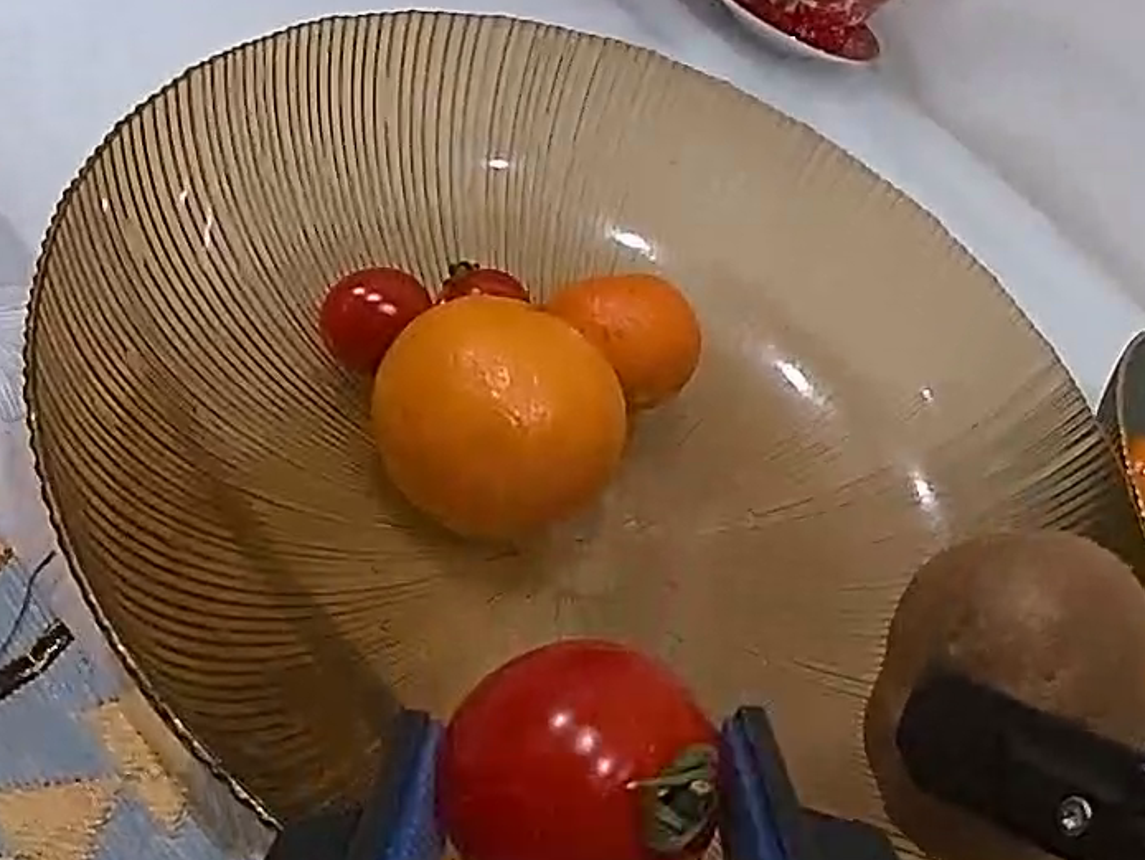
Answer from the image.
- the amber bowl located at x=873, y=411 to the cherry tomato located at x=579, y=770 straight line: 227 millimetres
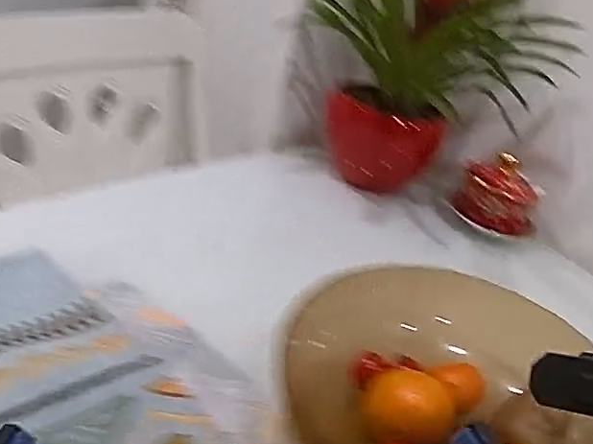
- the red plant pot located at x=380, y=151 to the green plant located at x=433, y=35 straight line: 156 millimetres
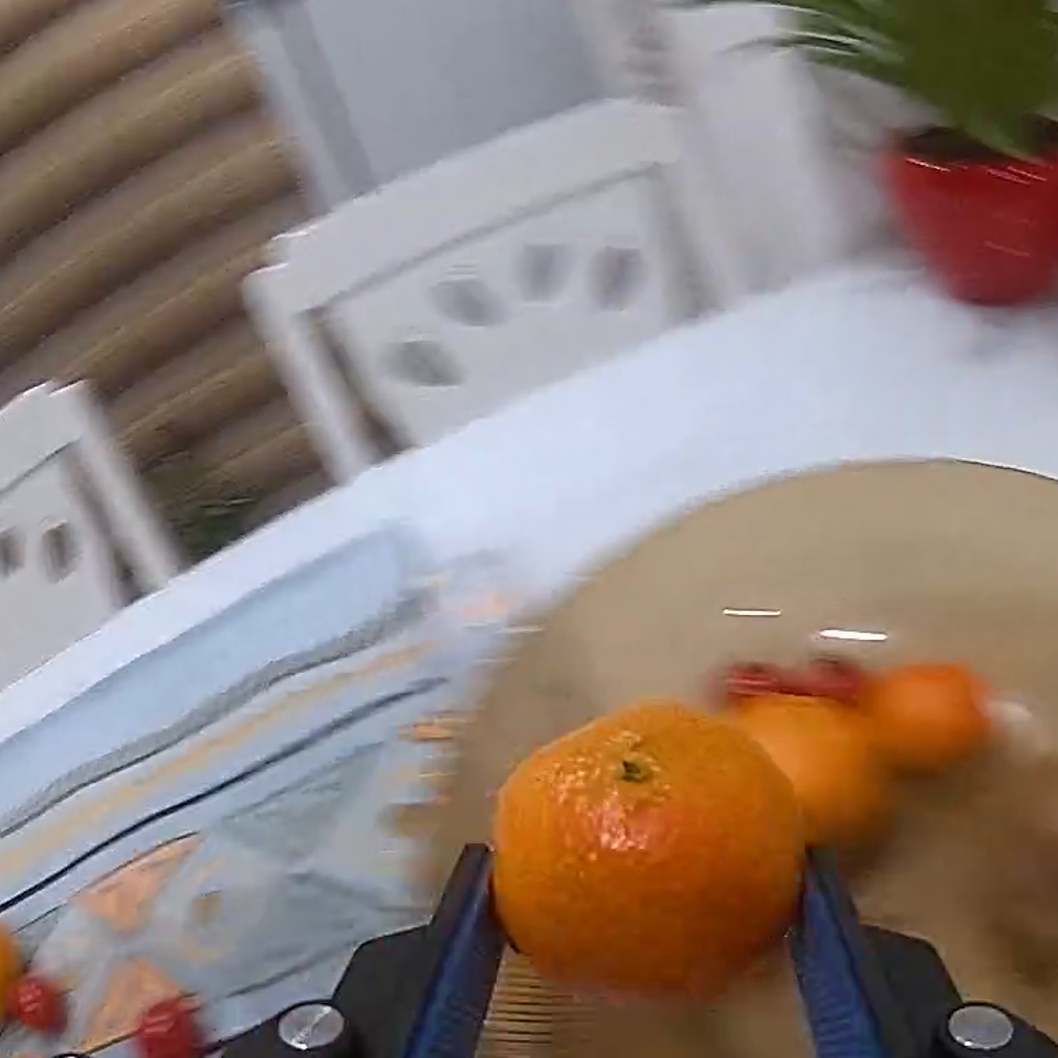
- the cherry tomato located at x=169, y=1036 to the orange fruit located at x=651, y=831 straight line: 274 millimetres
